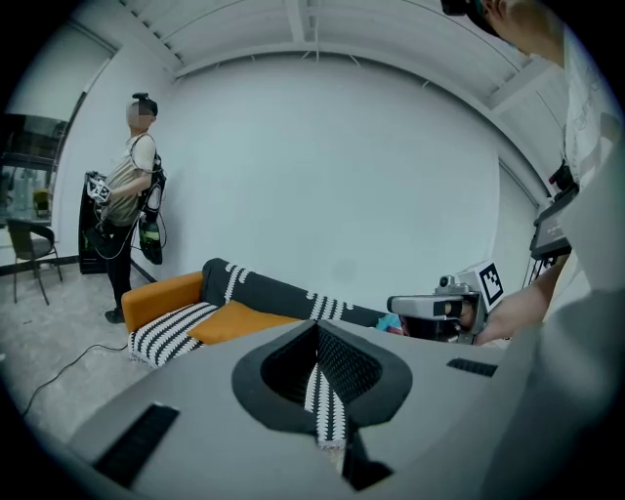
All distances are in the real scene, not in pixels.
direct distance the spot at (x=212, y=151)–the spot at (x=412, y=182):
164.8 centimeters
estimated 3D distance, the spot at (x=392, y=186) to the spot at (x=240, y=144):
121.9 centimeters
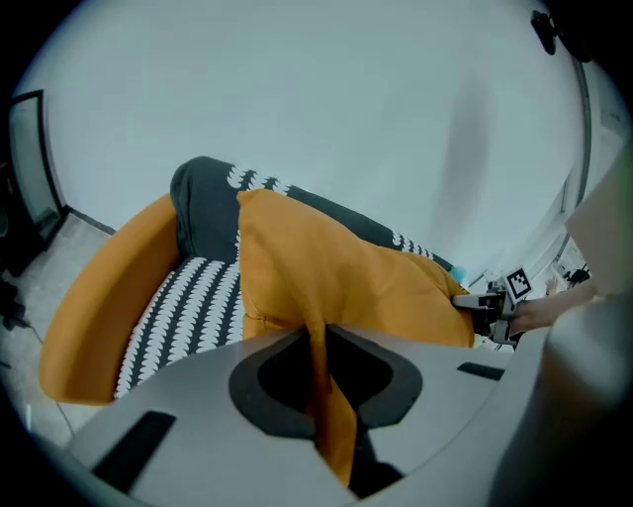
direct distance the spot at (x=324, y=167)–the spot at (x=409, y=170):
30.0 centimeters
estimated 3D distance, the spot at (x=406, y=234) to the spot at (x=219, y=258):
75.3 centimeters
